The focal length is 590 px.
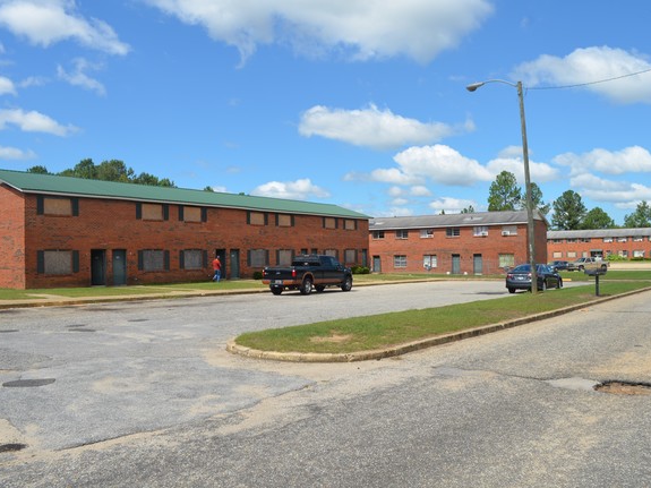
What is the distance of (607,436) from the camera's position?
5.75 m

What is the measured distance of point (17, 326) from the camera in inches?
618

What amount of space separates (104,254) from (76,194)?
3998 millimetres

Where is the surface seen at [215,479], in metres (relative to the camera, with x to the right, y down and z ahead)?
(-0.87, 1.88, 4.74)

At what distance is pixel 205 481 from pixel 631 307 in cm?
2072

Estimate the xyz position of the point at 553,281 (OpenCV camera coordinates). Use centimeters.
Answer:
(1303, 214, 3355)

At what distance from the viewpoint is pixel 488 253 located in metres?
64.6

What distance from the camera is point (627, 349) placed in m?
11.2

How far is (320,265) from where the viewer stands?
3158 centimetres

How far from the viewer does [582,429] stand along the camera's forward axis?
19.7ft

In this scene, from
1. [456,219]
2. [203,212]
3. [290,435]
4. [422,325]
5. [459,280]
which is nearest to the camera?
[290,435]

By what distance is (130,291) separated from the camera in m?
30.9

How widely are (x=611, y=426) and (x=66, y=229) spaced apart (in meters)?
33.6

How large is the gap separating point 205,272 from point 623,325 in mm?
31474

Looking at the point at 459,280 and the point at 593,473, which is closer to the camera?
the point at 593,473

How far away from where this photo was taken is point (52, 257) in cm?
3379

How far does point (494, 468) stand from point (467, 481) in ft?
1.37

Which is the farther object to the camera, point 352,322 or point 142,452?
point 352,322

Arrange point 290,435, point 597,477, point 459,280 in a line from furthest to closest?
point 459,280 > point 290,435 > point 597,477

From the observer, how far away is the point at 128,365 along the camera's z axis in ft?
32.6

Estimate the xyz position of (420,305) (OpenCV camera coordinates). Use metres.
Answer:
(3.54, 2.28, 21.93)

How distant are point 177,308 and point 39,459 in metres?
16.4
